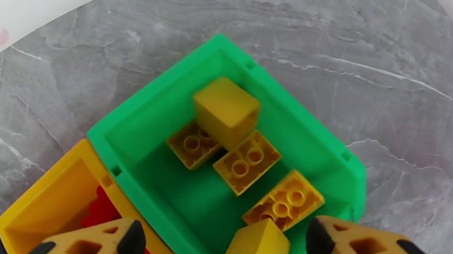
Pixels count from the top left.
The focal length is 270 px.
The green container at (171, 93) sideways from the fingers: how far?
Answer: Around 4.0 cm left.
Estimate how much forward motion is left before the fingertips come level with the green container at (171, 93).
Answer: About 10.5 cm.
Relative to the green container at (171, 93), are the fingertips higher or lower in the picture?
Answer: The fingertips are lower in the picture.
